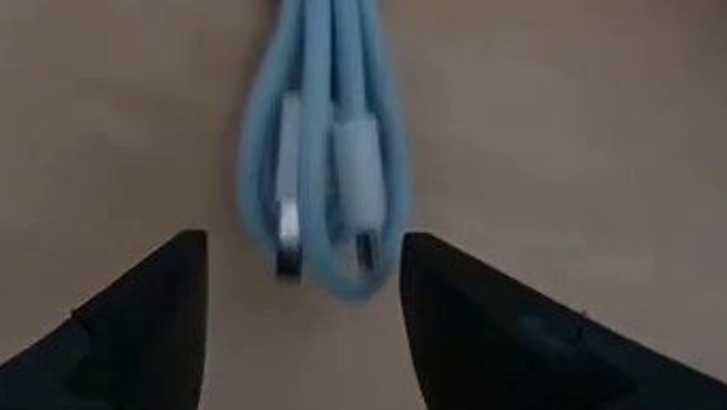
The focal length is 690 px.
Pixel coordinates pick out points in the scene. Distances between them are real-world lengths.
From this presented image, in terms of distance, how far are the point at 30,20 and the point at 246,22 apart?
0.036 m

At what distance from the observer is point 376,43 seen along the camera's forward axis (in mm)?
110

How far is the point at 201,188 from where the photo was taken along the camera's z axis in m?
0.120

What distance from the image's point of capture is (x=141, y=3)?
4.26 inches

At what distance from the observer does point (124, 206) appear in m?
0.117

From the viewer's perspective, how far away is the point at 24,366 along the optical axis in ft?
0.199

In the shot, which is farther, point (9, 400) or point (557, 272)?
point (557, 272)

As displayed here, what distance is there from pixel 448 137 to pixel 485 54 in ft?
0.055

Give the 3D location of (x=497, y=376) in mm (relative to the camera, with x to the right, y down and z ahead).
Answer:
(14, 18, 79)

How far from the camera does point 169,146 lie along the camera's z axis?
116 millimetres

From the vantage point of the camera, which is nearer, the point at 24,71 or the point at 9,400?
the point at 9,400

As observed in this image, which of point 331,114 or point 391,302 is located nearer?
point 331,114

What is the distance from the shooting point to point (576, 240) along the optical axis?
0.149m

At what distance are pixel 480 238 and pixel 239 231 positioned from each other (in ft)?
0.157

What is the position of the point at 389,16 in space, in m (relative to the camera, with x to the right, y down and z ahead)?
(0.004, -0.034, 0.123)

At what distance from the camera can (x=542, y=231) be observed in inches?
5.74
